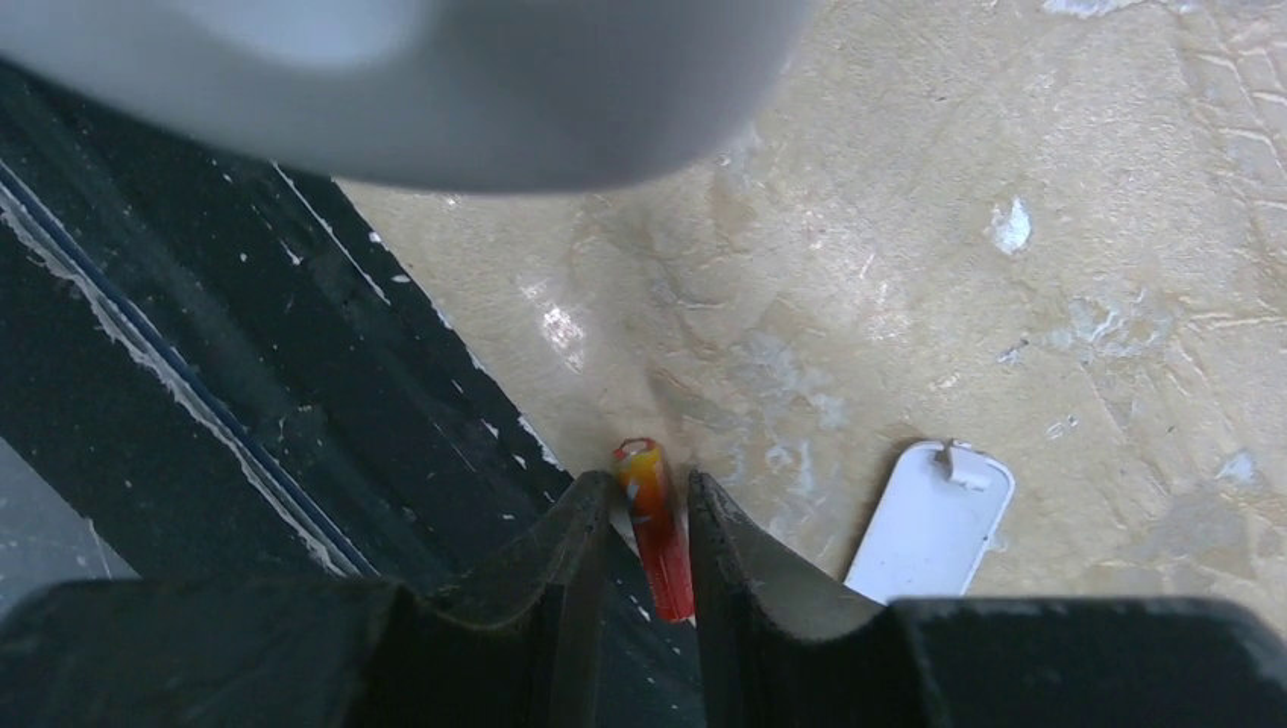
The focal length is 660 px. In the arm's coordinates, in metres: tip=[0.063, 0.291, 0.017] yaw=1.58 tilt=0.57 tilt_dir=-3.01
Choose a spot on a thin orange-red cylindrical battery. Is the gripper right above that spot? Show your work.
Thin orange-red cylindrical battery: pixel (641, 458)
Spot straight below the gripper: (647, 489)
Gap right in the image ≈ -0.001 m
Gap up in the image ≈ 0.007 m
Image right, in the arm's axes = (cos(yaw), sin(yaw)) = (cos(1.58), sin(1.58)) = (-0.009, 1.000)
Image up, in the arm's axes = (-sin(yaw), cos(yaw)) = (-1.000, -0.009)
Move = gap right · image right + gap up · image up = -0.001 · (-0.009, 1.000) + 0.007 · (-1.000, -0.009) = (-0.007, -0.001) m
Goal = tip + move = (0.063, 0.291) + (-0.007, -0.001) = (0.056, 0.290) m
Distance to move = √((-0.007)² + (-0.001)²) = 0.007 m
Lined up (within 0.02 m)? 0.007 < 0.02, so yes
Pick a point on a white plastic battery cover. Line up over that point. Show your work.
White plastic battery cover: pixel (931, 531)
Spot straight below the gripper: (647, 489)
Gap right in the image ≈ 0.065 m
Gap up in the image ≈ -0.010 m
Image right, in the arm's axes = (cos(yaw), sin(yaw)) = (cos(1.58), sin(1.58)) = (-0.009, 1.000)
Image up, in the arm's axes = (-sin(yaw), cos(yaw)) = (-1.000, -0.009)
Move = gap right · image right + gap up · image up = 0.065 · (-0.009, 1.000) + (-0.010) · (-1.000, -0.009) = (0.009, 0.065) m
Goal = tip + move = (0.063, 0.291) + (0.009, 0.065) = (0.072, 0.356) m
Distance to move = √(0.009² + 0.065²) = 0.066 m
Already lined up (within 0.02 m)? 0.066 ≥ 0.02, so no
